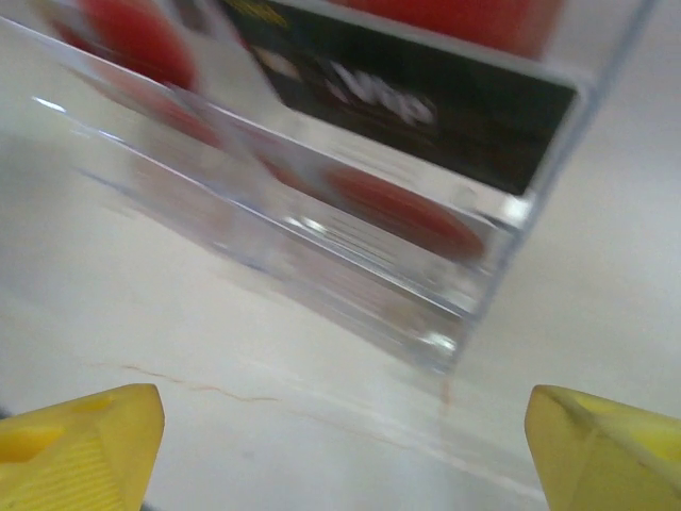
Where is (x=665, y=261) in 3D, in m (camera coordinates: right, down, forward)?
(0.114, 0.002, 0.144)

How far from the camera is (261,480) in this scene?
7.84 inches

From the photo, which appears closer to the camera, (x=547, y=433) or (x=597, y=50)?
(x=547, y=433)

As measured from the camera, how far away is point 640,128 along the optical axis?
0.147 metres

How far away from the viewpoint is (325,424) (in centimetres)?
18.7

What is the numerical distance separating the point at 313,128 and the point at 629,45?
12.5 centimetres

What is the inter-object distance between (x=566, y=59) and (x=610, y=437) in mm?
142

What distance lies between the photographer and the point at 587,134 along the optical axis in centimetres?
15.3

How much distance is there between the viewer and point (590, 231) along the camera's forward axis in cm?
15.2

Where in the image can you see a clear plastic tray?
(351, 267)

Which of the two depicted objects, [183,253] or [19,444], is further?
[183,253]

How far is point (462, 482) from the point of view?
0.166 metres

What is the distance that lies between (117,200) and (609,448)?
0.799ft

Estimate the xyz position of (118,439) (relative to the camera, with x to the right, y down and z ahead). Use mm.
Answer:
(-42, 35, 78)

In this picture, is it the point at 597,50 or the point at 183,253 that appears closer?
the point at 597,50

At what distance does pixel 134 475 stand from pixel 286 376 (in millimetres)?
112

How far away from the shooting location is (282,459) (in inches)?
7.69

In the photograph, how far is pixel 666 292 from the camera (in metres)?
0.144

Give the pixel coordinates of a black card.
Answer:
(415, 86)
